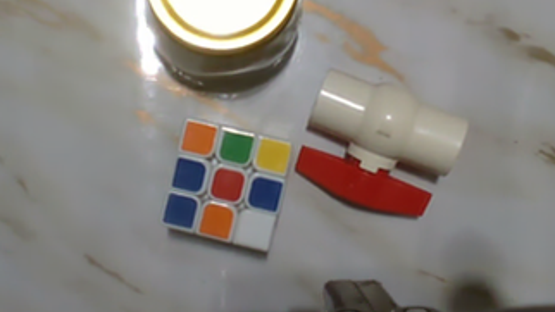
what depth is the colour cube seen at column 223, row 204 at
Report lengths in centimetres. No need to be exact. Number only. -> 38
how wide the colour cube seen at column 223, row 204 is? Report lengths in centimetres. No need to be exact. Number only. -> 5
